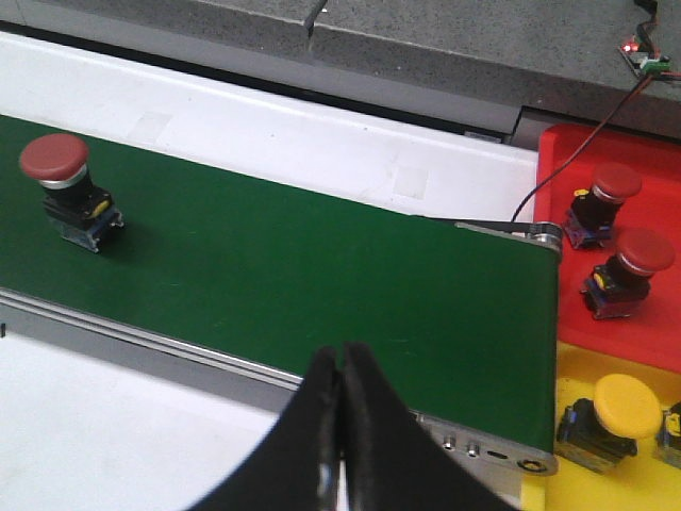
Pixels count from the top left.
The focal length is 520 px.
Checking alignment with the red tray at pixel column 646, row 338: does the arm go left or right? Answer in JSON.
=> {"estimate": "right"}
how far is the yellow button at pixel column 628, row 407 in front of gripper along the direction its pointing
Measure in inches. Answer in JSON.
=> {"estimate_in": 6.0}
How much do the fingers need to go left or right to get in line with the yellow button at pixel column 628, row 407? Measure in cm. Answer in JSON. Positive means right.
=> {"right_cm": 16.2}
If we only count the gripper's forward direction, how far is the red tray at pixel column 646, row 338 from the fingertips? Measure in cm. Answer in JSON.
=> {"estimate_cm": 26.5}
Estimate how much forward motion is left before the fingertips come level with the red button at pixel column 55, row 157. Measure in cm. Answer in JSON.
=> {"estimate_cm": 21.5}
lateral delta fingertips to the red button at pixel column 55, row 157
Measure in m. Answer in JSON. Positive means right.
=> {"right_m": -0.173}
